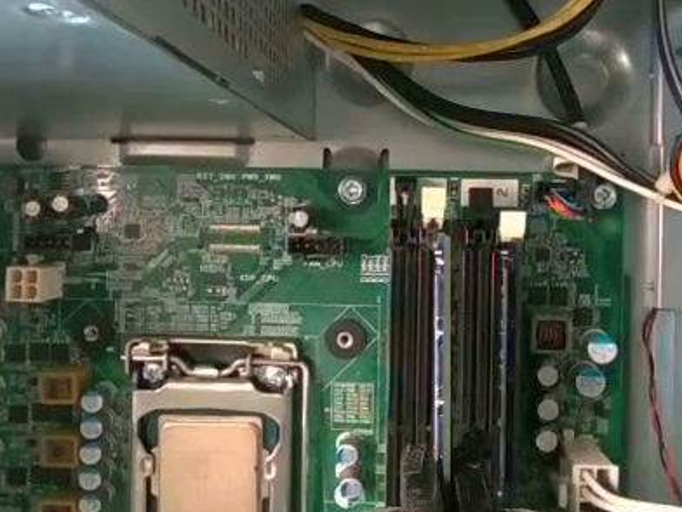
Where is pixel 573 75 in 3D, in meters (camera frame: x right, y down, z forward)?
(0.071, -0.055, 0.202)

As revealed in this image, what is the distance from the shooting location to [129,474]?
0.209 meters

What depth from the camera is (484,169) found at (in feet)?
0.657

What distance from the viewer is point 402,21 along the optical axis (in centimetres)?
20.6

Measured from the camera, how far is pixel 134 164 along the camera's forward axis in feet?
0.688

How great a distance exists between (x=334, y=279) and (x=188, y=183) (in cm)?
5.2

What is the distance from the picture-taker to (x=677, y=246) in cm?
19.5

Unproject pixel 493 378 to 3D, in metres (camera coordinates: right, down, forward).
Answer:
(0.041, 0.033, 0.185)

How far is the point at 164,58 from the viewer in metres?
0.096

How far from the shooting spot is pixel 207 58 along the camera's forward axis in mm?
109

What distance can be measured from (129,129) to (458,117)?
91 mm

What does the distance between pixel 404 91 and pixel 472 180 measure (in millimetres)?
32

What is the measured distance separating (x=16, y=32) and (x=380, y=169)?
0.436 ft

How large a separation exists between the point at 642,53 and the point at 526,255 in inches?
2.84

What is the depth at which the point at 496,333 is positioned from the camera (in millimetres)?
182

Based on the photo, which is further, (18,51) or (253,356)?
(253,356)

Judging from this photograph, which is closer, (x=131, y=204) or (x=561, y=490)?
(x=561, y=490)

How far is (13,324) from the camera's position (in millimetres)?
214

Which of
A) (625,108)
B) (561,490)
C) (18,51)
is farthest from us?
(625,108)

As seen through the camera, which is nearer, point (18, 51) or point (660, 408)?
point (18, 51)

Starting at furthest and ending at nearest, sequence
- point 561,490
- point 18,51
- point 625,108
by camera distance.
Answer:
point 625,108, point 561,490, point 18,51

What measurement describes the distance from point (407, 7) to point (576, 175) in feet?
0.237

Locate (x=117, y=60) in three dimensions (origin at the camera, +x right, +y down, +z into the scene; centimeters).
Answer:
(-3.1, -2.8, 9.8)
